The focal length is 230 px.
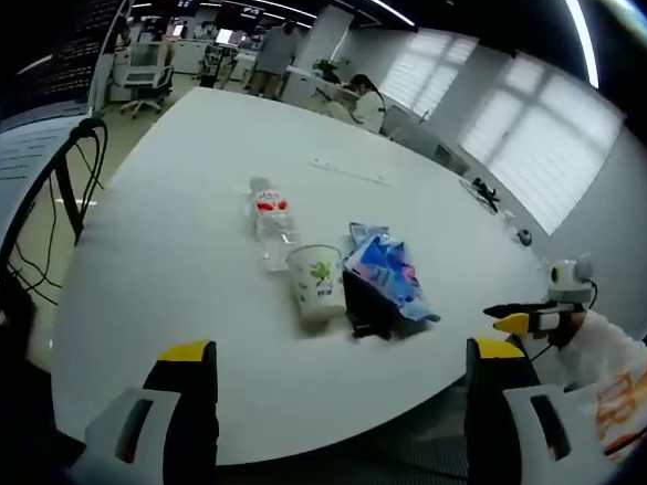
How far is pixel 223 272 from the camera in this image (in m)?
0.29

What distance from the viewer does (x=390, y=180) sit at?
0.77m

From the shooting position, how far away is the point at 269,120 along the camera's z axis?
0.73 metres

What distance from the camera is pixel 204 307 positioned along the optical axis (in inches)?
9.64

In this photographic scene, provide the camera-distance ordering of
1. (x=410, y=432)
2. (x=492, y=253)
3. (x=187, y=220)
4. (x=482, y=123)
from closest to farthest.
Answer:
(x=410, y=432) < (x=187, y=220) < (x=492, y=253) < (x=482, y=123)

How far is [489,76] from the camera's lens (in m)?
1.98

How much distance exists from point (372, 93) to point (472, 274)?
89.04 inches

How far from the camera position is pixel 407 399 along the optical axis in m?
0.25

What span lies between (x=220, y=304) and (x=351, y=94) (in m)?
3.79

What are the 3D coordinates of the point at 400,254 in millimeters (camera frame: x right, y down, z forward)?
(138, 22, 402)

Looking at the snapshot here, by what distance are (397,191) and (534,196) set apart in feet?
7.37

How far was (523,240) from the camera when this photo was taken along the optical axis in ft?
4.16

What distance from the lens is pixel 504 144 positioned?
198.0 cm

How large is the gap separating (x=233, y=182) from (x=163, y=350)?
33.0cm

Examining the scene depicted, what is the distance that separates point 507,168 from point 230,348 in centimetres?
299.5

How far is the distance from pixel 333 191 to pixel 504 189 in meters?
2.57

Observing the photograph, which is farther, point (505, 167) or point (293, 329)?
point (505, 167)

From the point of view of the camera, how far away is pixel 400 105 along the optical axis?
361.9 centimetres

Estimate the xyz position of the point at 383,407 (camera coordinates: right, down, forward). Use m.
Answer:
(0.071, 0.209, 0.235)

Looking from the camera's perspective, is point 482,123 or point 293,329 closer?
point 293,329

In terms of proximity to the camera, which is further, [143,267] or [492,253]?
[492,253]

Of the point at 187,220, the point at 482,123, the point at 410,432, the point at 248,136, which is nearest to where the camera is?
the point at 410,432

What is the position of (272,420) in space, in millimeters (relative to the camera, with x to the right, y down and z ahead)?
(-57, 183, 186)
